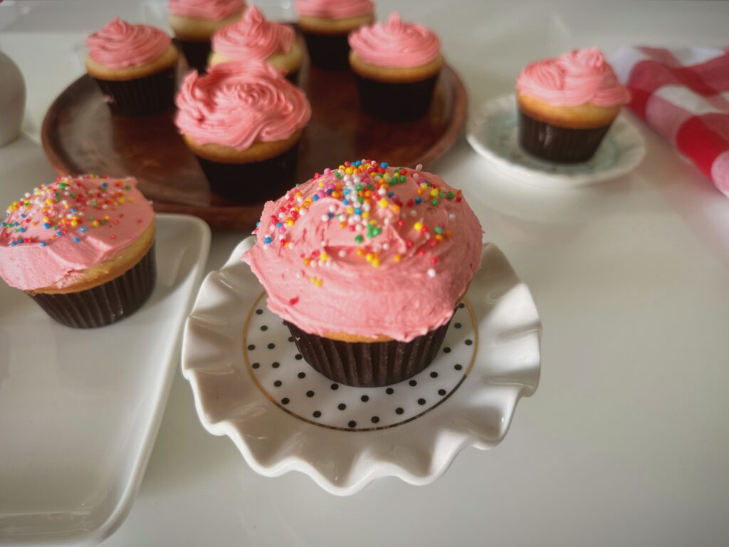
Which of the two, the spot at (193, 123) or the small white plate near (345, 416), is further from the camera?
The spot at (193, 123)
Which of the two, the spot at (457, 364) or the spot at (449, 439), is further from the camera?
The spot at (457, 364)
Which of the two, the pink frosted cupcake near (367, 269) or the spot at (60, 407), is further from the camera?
The spot at (60, 407)
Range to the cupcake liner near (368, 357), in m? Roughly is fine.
0.28 m
